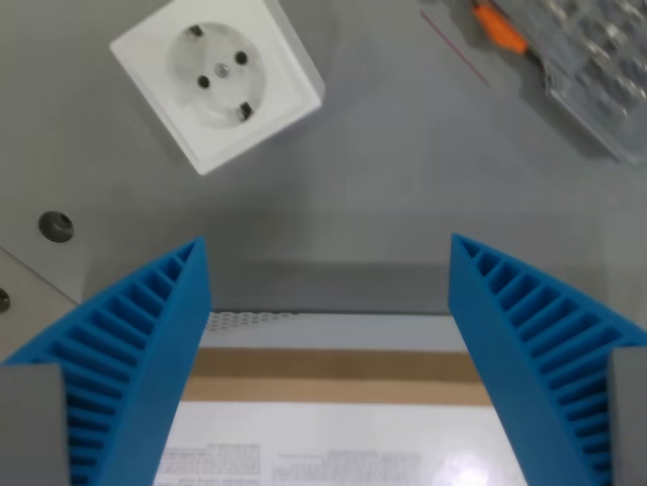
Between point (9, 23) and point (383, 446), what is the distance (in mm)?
265

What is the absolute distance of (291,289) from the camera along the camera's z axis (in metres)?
0.338

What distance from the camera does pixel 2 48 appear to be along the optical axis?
0.285m

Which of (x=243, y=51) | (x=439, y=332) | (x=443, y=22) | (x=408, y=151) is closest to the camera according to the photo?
(x=243, y=51)

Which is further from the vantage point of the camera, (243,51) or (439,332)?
(439,332)

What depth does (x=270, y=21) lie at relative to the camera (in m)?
0.236

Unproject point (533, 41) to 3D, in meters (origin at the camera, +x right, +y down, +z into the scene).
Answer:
(0.088, -0.089, 0.263)

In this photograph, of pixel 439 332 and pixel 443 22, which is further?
pixel 439 332

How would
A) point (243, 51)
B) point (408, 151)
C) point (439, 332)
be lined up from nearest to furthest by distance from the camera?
point (243, 51)
point (408, 151)
point (439, 332)

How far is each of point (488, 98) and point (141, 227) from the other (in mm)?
188

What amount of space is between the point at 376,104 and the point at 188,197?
0.107 metres

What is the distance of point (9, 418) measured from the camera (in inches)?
3.43

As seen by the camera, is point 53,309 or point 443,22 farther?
point 53,309

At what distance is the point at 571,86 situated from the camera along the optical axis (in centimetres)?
27.5

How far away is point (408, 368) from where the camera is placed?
299mm

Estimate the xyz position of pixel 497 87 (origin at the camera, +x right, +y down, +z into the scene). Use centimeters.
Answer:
(8.1, -7.7, 29.1)

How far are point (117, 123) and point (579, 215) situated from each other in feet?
0.779

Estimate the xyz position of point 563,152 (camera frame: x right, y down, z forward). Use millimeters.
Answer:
(117, -48, 304)

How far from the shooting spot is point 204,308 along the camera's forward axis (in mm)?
151

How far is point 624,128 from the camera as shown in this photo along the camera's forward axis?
282mm

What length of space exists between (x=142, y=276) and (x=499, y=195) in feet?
0.755

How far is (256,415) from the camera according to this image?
29.7 centimetres

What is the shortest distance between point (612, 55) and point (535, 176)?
0.217ft
